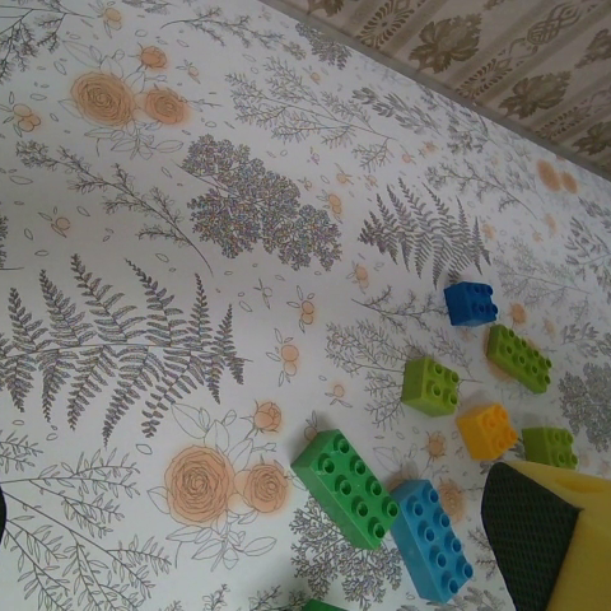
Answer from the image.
Input: Reading the picture downward from its upper edge, which comes last, the green toy block at (x=348, y=490) or the lime-green studded brick at (x=429, y=382)?
A) the lime-green studded brick
B) the green toy block
Output: B
Input: If a scanner read this picture from top to bottom, which of the lime-green studded brick at (x=429, y=382) or the blue brick at (x=429, y=546) would get scanned first?
A) the lime-green studded brick
B) the blue brick
Output: A
Input: If something struck the lime-green studded brick at (x=429, y=382) on its left as seen in the photo, would the lime-green studded brick at (x=429, y=382) move toward the edge or the middle of the frame?
A) the middle
B) the edge
Output: B
Input: Turn this photo upside down. Is the gripper then to the left or right of the green toy block at (x=348, y=490)?
A) left
B) right
Output: B
